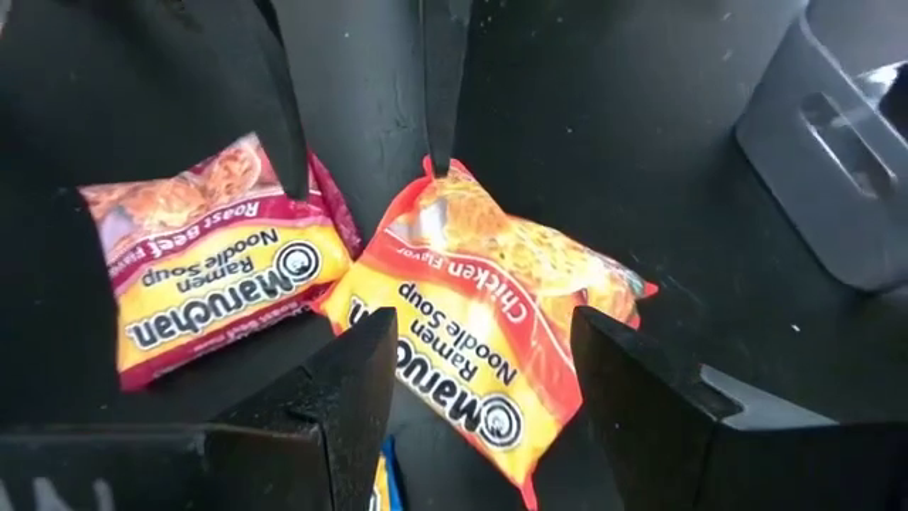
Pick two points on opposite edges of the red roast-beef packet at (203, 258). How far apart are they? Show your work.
True span ≈ 12.1 cm
Opposite edges: (112, 288), (347, 211)
Span in the image = √((347 − 112)² + (288 − 211)²) = 247 px
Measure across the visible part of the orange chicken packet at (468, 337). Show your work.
True span ≈ 9.5 cm
Opposite edges: (428, 402), (539, 225)
Span in the image = √((539 − 428)² + (402 − 225)²) = 209 px
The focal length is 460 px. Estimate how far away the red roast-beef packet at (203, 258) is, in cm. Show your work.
Distance from the camera = focal length × true span / span in the image = 460 × 12.1 / 247 = 22.5 cm
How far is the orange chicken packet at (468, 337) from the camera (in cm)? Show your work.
Distance from the camera = focal length × true span / span in the image = 460 × 9.5 / 209 = 20.9 cm
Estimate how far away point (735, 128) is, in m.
0.276
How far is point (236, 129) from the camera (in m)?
0.304
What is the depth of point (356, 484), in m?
0.076
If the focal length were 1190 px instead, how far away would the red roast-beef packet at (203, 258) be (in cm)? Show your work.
Distance from the camera = focal length × true span / span in the image = 1190 × 12.1 / 247 = 58.3 cm
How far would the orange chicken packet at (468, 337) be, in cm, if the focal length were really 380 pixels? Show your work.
Distance from the camera = focal length × true span / span in the image = 380 × 9.5 / 209 = 17.3 cm
